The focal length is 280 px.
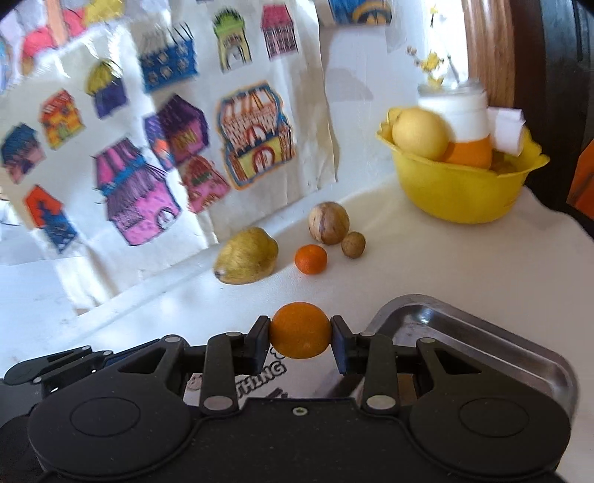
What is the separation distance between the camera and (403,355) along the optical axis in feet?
0.28

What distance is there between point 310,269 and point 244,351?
197 millimetres

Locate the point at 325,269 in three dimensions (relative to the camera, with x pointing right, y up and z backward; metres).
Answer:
(0.027, -0.015, -0.302)

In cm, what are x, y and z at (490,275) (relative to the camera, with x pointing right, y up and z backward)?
(20.1, -2.1, -24.4)

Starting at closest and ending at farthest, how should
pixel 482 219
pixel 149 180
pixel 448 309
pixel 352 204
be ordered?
pixel 448 309
pixel 149 180
pixel 482 219
pixel 352 204

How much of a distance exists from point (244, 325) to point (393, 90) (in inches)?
14.39

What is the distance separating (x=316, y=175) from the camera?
0.35 m

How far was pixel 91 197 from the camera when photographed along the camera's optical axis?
21.9cm

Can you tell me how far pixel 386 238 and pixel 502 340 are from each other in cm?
17.8

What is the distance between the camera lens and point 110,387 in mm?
51

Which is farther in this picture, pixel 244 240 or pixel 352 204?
pixel 352 204

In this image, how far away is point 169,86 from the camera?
0.665ft

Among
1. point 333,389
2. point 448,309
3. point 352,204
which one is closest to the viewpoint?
point 333,389

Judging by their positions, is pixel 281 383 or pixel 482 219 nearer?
pixel 281 383

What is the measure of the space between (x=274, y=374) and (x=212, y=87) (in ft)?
0.90

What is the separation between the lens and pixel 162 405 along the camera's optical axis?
5.0 cm

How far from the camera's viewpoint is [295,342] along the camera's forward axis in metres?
0.13

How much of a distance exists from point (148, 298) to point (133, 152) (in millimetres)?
183

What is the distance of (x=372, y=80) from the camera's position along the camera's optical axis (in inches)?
12.17

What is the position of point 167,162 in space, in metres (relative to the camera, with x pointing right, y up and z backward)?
(-0.130, 0.092, -0.241)

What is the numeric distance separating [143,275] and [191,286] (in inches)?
2.44

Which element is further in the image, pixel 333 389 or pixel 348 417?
pixel 333 389

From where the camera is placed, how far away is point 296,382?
0.22 m
